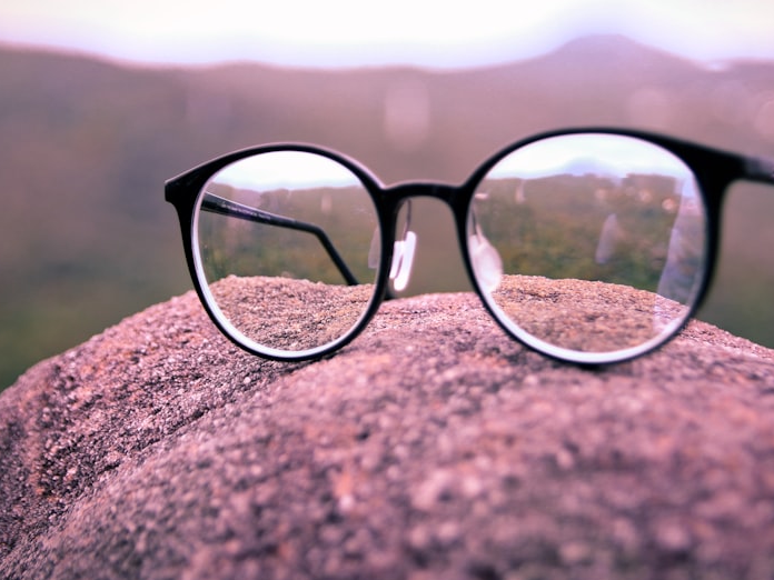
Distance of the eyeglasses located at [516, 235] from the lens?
15 centimeters.

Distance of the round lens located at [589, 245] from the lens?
15 centimeters.

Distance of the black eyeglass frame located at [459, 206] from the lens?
15 centimeters.

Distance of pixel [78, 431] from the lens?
17 centimeters.

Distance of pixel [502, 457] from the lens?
11 centimeters.

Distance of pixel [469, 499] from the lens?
10 centimeters.

